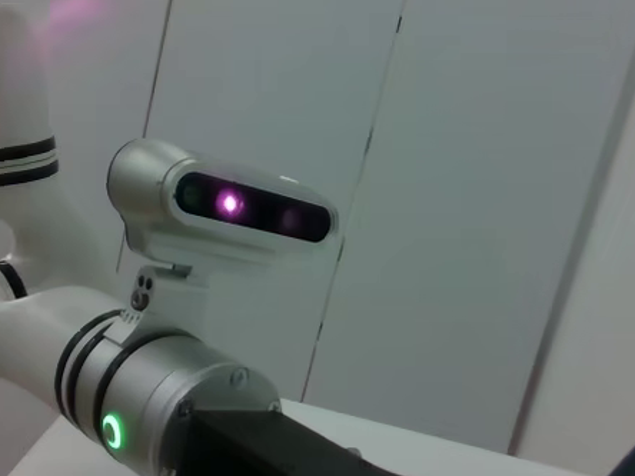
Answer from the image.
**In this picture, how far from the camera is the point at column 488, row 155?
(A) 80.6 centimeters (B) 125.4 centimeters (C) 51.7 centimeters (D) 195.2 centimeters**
(B) 125.4 centimeters

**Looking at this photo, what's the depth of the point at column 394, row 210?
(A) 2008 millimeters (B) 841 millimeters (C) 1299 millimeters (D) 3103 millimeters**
(C) 1299 millimeters

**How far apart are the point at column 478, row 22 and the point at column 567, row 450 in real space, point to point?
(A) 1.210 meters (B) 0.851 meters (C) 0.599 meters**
(C) 0.599 meters

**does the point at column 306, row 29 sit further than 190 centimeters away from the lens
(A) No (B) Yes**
(A) No

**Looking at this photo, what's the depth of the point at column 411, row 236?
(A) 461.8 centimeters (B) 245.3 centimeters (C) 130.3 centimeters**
(C) 130.3 centimeters

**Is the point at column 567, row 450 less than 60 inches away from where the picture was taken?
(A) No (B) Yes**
(B) Yes

